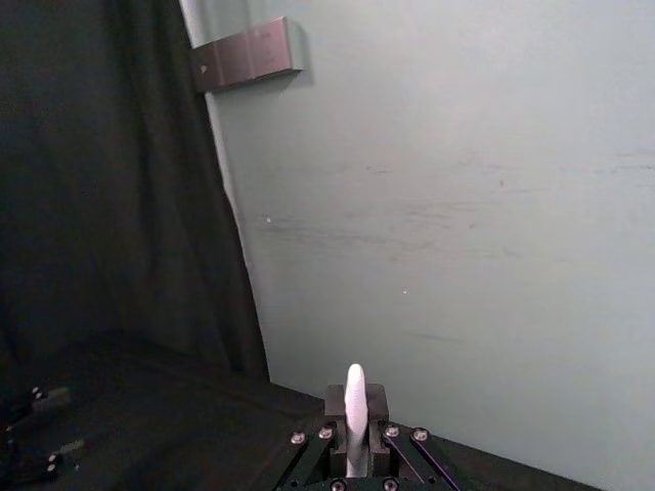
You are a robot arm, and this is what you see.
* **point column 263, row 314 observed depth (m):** 1.046
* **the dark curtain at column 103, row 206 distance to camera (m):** 0.837
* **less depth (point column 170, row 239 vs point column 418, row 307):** point column 418, row 307
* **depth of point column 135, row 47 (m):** 0.811
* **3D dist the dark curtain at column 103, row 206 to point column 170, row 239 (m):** 0.155
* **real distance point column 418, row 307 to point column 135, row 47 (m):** 0.772
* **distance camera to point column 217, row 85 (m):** 0.839
